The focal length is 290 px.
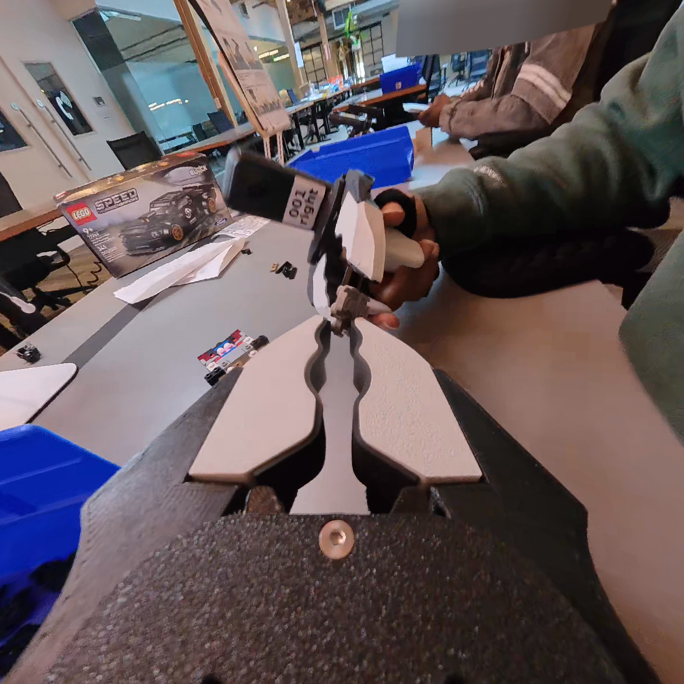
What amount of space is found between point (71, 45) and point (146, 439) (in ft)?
22.486

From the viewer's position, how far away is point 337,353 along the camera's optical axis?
26.9 cm

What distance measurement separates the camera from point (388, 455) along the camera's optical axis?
6.7cm

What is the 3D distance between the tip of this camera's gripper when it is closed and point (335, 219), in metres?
0.114

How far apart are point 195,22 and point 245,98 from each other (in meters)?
4.992

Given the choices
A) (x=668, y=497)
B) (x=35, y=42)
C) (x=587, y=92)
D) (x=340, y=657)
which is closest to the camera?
(x=340, y=657)

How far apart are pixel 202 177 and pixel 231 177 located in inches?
18.15

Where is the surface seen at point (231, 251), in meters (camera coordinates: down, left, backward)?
(-0.159, 0.194, -0.504)

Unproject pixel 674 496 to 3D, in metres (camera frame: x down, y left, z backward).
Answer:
(0.075, -0.162, -0.140)

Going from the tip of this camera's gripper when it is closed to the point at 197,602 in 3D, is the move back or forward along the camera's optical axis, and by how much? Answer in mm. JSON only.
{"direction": "back", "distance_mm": 102}

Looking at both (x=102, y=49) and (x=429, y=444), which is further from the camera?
(x=102, y=49)

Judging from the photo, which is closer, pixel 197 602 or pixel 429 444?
pixel 197 602

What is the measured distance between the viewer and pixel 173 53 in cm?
482.6

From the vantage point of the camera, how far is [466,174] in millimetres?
280

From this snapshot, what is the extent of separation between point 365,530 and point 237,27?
1.466 metres

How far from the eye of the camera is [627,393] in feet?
0.596

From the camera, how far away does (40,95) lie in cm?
376.8

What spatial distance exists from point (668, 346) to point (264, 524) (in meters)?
0.239

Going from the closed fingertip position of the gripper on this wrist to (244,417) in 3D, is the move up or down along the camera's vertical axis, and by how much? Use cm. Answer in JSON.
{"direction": "down", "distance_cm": 2.9}

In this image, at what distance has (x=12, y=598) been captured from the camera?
0.163 m

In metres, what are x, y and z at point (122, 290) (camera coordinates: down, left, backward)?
(-0.091, 0.388, -0.506)

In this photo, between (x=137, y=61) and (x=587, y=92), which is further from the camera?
(x=137, y=61)

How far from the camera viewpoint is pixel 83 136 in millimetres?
4230

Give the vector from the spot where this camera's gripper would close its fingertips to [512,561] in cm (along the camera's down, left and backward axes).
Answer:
(4.5, -2.9, 9.6)

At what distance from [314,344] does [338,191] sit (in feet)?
0.518

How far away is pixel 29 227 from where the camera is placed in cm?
133.8

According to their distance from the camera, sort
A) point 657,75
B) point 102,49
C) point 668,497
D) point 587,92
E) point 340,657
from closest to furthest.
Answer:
point 340,657 → point 668,497 → point 657,75 → point 587,92 → point 102,49
